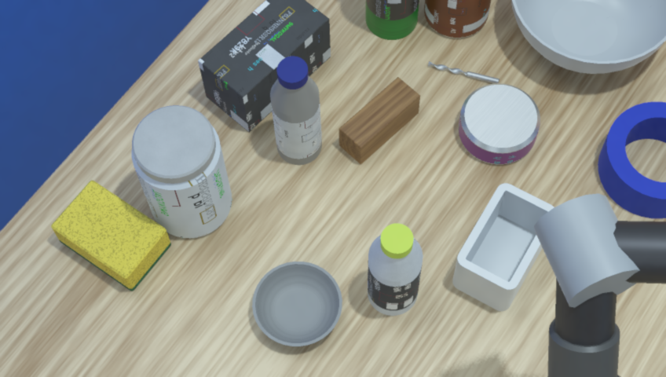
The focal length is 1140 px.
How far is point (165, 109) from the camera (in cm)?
109.7
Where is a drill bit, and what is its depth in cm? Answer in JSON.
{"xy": [466, 74], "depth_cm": 126.7}
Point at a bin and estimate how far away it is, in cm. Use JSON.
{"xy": [500, 247], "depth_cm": 117.8}
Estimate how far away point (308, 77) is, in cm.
110.9
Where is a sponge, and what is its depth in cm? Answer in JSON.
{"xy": [111, 235], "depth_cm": 115.2}
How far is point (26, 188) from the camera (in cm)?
155.0
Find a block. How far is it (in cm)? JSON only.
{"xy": [378, 120], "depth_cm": 120.4}
